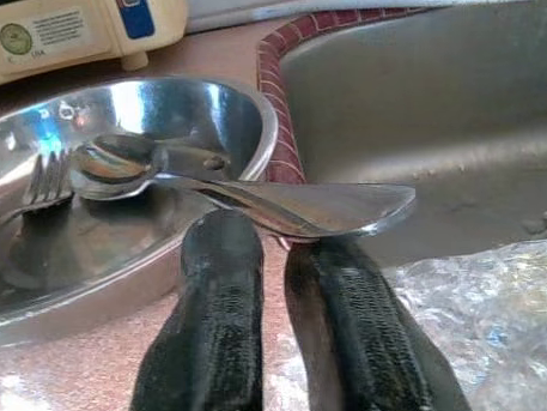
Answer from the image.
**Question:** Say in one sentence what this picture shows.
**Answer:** Two black gripper fingers are at the handle of a metal spoon, over a counter with a shiny dish beside a metal sink.

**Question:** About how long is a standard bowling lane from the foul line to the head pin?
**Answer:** About 18 metres (60 feet)

**Question:** Pixel (523,151) is how far from the spoon near (119,162), in centimeters?
**Answer:** Straight-line distance, the spoon near (119,162) to pixel (523,151): 37.8 centimeters.

**Question:** Quick one: depth of the spoon near (119,162), in centimeters?
**Answer:** Measured from the camera, the spoon near (119,162) is 20.6 centimeters away.

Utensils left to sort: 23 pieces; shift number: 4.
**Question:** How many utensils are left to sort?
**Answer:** There are 23 pieces left to sort.

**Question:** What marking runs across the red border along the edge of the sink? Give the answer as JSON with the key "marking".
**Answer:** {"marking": "pale lines"}

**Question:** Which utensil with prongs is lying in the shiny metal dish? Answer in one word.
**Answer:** Fork

